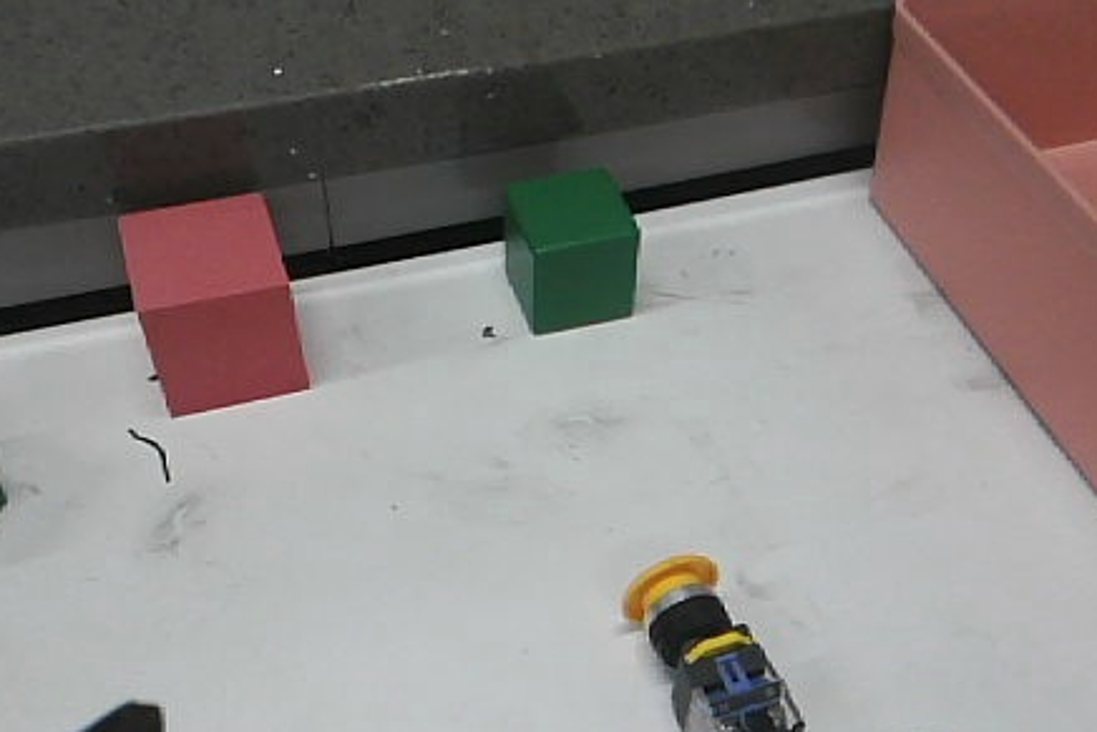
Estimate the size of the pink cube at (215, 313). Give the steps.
Real size ≈ 8.2 cm
Opposite edges: (192, 204), (234, 403)
Apparent size = sqrt((234 - 192)^2 + (403 - 204)^2) = 203 px
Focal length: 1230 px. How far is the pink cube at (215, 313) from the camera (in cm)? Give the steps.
Depth = focal length * real size / apparent size = 1230 * 8.2 / 203 = 49.7 cm
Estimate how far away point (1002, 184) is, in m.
0.494
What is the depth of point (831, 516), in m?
0.489
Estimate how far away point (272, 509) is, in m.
0.486
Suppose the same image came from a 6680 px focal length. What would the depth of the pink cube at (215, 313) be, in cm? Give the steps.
Depth = focal length * real size / apparent size = 6680 * 8.2 / 203 = 269.8 cm
